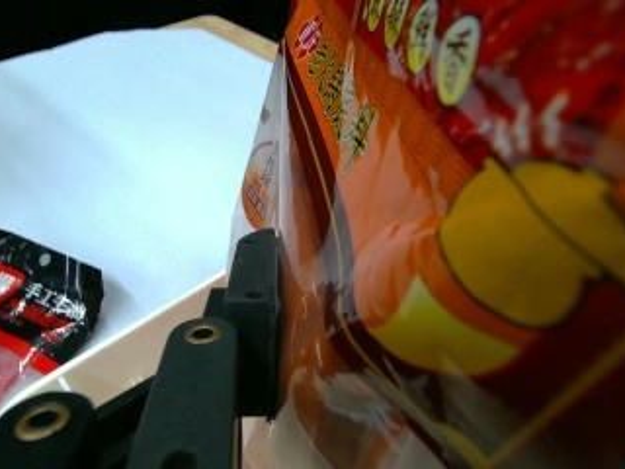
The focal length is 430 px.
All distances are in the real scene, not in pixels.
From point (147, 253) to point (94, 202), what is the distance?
2.93 inches

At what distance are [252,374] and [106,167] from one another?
1.087 ft

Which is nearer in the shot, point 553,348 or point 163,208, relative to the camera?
point 553,348

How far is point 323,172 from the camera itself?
3.58 inches

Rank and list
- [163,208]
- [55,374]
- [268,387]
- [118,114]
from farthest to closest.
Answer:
[118,114] > [163,208] > [55,374] > [268,387]

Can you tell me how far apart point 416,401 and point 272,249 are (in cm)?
5.9

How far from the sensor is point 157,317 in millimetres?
200

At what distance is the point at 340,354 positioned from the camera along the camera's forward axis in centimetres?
6.7

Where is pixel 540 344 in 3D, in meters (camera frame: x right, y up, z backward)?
(0.022, -0.011, -0.043)

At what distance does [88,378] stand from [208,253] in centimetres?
12.8

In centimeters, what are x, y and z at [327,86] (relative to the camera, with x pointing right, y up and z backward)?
(0.3, 3.4, -9.7)

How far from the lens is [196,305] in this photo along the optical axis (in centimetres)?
21.6

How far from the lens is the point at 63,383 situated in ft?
0.580

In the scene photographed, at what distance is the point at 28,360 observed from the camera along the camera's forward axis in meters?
0.220

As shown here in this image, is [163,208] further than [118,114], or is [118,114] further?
[118,114]

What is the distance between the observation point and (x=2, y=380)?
0.211 meters

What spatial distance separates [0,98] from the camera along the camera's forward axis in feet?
1.374

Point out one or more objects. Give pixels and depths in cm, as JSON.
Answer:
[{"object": "white desk", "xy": [65, 126], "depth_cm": 39.4}, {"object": "big orange snack bag", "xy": [495, 243], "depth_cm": 4.5}]
